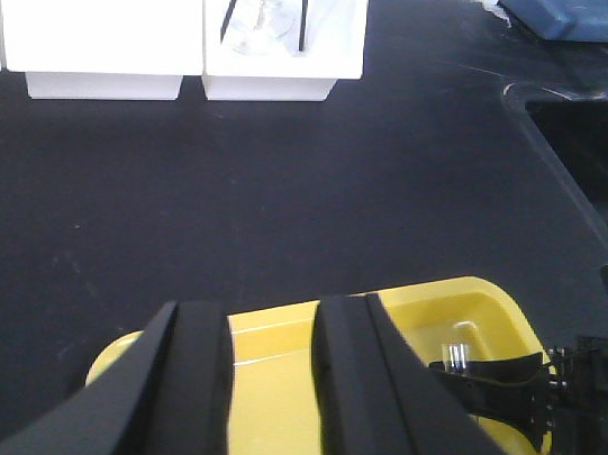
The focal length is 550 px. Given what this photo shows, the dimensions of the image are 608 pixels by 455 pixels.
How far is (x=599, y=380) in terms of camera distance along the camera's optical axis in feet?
1.01

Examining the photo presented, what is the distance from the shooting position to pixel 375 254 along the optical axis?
0.49 m

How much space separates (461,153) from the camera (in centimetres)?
60.5

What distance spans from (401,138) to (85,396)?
1.776ft

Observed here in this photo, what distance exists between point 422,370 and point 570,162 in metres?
0.65

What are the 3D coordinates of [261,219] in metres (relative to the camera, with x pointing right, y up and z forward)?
(-0.037, 0.007, 0.476)

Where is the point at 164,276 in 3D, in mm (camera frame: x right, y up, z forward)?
(-106, -38, 419)

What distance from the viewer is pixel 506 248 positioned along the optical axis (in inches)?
21.37

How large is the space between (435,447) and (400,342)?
0.03 metres

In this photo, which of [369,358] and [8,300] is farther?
[8,300]

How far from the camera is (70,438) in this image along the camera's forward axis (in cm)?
6.9

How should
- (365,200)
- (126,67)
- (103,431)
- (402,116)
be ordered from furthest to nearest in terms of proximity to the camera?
(402,116) > (365,200) > (126,67) > (103,431)

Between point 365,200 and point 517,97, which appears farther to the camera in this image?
point 517,97

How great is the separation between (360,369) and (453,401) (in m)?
0.02

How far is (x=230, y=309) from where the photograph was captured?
0.42 meters

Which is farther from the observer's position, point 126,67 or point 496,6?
point 496,6

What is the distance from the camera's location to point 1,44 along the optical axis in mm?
416

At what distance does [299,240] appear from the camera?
47.4cm

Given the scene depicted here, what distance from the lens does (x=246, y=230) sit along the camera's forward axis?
18.27 inches

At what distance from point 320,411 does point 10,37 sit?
0.42m

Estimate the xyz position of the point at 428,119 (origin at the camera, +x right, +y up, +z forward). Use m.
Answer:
(0.139, 0.121, 0.623)

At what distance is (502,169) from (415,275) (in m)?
0.20

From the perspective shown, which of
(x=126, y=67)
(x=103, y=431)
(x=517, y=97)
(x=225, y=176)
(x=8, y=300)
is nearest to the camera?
(x=103, y=431)
